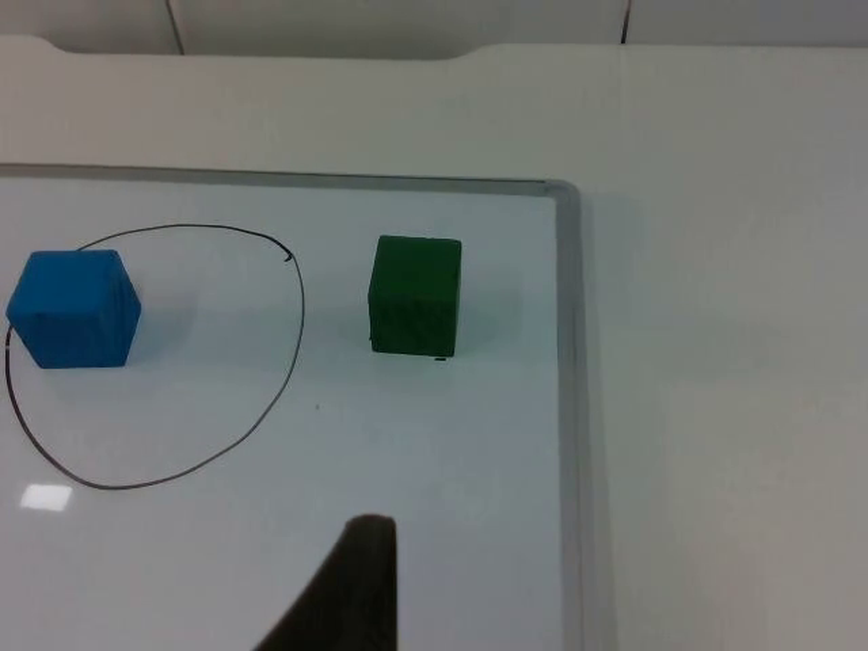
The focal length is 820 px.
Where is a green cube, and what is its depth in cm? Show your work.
Location: (417, 270)
Edges: (409, 353), (417, 238)
Size in pixels = sqrt((417 - 409)^2 + (353 - 238)^2) = 115 px
Real size: about 6.7 cm
Distance from the camera = focal length * real size / size in pixels = 820 * 6.7 / 115 = 47.8 cm
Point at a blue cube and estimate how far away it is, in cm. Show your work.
Location: (73, 311)
Edges: (72, 252), (75, 367)
Size in pixels = sqrt((75 - 72)^2 + (367 - 252)^2) = 115 px
Real size: about 6.6 cm
Distance from the camera = focal length * real size / size in pixels = 820 * 6.6 / 115 = 47.1 cm
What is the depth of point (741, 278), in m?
0.525
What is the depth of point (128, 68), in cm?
70.8
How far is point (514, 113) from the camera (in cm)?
65.2
